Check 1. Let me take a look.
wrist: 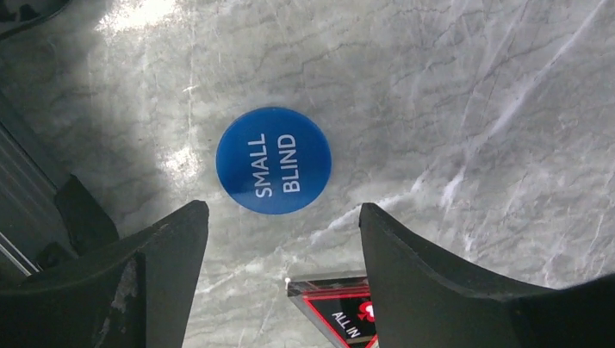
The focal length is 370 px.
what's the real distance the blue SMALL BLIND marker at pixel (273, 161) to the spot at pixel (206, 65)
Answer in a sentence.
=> A straight line from the blue SMALL BLIND marker at pixel (273, 161) to the spot at pixel (206, 65) would be 0.047 meters long.
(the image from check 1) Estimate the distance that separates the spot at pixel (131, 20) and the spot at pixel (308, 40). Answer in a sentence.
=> Taking depth into account, the spot at pixel (131, 20) and the spot at pixel (308, 40) are 0.066 meters apart.
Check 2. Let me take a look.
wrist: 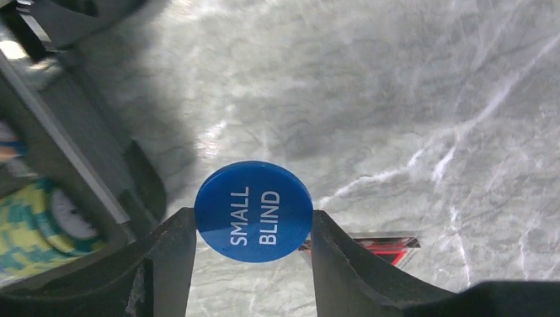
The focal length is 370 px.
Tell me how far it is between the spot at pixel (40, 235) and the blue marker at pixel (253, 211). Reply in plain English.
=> Straight-line distance, the spot at pixel (40, 235) to the blue marker at pixel (253, 211): 0.085 meters.
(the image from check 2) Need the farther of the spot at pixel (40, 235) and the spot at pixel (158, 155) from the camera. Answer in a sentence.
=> Between the spot at pixel (40, 235) and the spot at pixel (158, 155), the object deeper in the scene is the spot at pixel (158, 155).
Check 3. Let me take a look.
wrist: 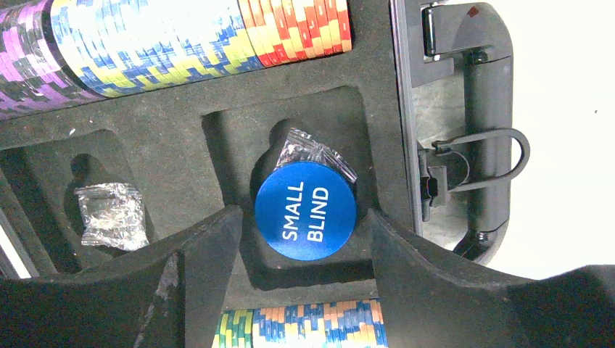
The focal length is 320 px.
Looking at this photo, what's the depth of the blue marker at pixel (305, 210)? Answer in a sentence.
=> The blue marker at pixel (305, 210) appears at a camera distance of 0.143 meters.
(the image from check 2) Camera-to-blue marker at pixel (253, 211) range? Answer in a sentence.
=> The distance between the camera and the blue marker at pixel (253, 211) comes out to 0.145 meters.
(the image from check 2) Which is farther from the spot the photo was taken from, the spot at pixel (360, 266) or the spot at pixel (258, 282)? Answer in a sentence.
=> Between the spot at pixel (360, 266) and the spot at pixel (258, 282), the object deeper in the scene is the spot at pixel (258, 282).
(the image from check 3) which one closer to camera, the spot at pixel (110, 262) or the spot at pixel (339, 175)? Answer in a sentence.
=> The spot at pixel (110, 262) and the spot at pixel (339, 175) differ in depth, and the closer of them is the spot at pixel (110, 262).
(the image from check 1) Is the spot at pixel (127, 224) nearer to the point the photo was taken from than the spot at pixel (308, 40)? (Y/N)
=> N
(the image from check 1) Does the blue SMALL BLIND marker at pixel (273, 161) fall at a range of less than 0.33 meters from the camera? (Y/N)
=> Y
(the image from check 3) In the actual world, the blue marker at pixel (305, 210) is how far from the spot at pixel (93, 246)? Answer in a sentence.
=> In the real scene, the blue marker at pixel (305, 210) and the spot at pixel (93, 246) are separated by 0.128 meters, point to point.
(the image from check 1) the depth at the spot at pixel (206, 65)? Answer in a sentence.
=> Looking through the camera, the spot at pixel (206, 65) is about 0.142 meters away.
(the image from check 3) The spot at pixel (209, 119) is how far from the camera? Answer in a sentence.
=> The distance from the camera to the spot at pixel (209, 119) is 0.134 meters.
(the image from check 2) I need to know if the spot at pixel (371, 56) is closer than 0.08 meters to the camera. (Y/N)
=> N
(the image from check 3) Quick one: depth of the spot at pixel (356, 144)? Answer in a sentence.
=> The camera is separated from the spot at pixel (356, 144) by 0.140 meters.
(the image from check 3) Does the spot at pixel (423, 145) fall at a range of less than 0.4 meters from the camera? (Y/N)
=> Y
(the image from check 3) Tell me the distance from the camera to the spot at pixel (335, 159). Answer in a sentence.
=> Looking through the camera, the spot at pixel (335, 159) is about 0.146 meters away.
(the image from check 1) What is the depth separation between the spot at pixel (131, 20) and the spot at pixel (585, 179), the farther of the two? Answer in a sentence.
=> Seen from the camera, the spot at pixel (585, 179) lies further off than the spot at pixel (131, 20) by about 0.040 meters.
